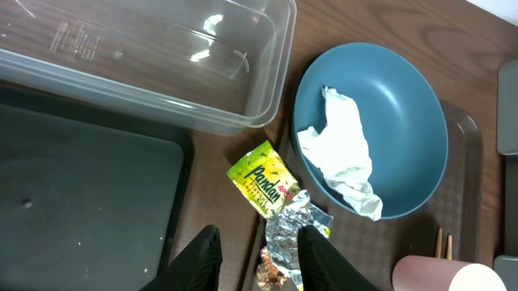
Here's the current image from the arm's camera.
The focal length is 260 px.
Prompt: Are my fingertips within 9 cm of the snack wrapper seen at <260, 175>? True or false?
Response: false

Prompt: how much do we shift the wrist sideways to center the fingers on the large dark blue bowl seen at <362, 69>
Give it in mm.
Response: Should be 130 mm right.

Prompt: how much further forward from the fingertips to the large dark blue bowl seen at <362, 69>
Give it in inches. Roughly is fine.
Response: Close to 11 in.

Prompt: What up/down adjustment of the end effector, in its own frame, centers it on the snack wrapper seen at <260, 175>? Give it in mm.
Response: Move 75 mm down.

